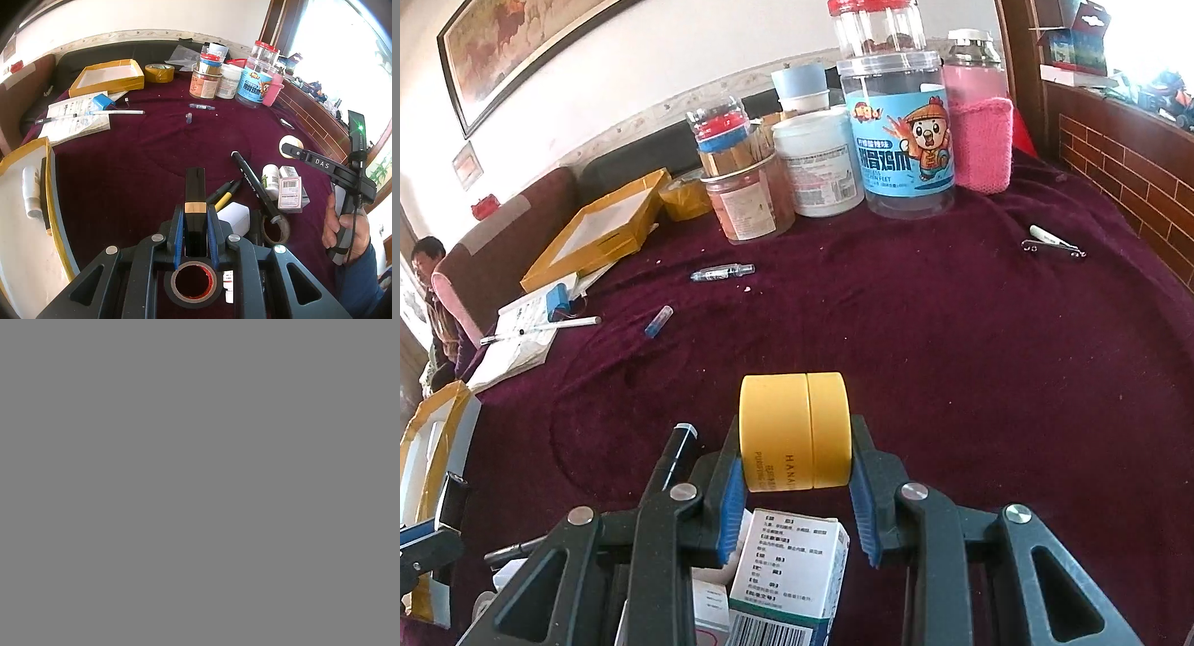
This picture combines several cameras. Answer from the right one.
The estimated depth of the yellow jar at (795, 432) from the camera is 9.5cm.
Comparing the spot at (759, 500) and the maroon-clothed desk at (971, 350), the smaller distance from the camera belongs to the spot at (759, 500).
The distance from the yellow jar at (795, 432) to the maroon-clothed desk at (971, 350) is 14.4cm.
